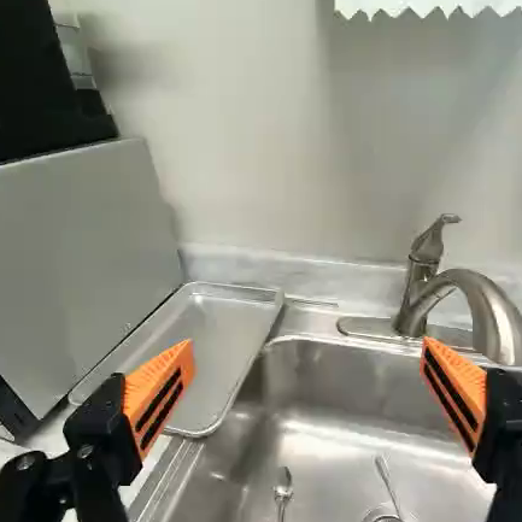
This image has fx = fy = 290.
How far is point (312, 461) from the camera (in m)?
0.54
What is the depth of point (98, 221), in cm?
41.8
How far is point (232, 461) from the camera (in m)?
0.42
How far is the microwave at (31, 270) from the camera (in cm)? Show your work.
Physical size ≈ 30.4 cm
Edges: (8, 163), (60, 401)
Size in pixels = √((60 - 8)² + (401 - 163)²) = 244 px
Depth = focal length · physical size / size in pixels = 290 · 30.4 / 244 = 36.1 cm
